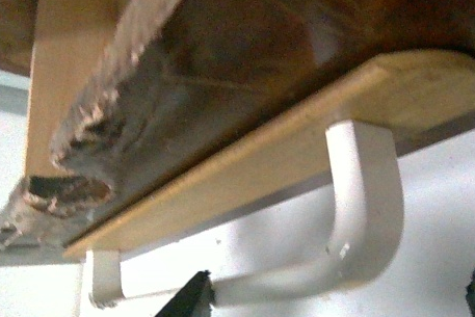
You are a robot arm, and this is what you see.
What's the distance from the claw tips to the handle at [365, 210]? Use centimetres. About 3.5 centimetres.
